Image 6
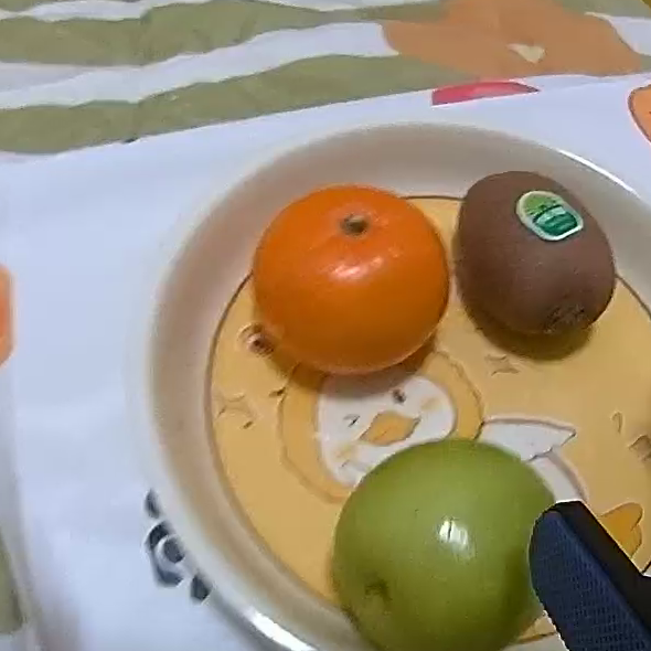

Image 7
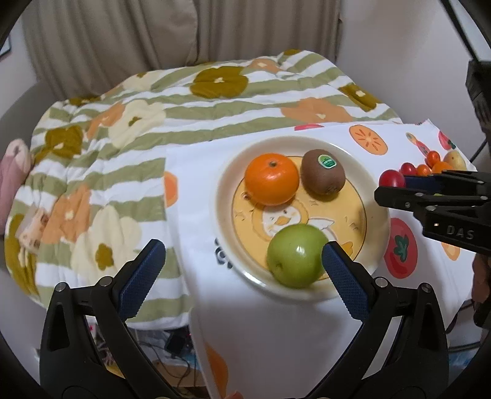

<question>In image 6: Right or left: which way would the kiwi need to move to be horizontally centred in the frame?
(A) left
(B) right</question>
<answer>(A) left</answer>
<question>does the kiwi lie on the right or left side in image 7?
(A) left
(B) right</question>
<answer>(B) right</answer>
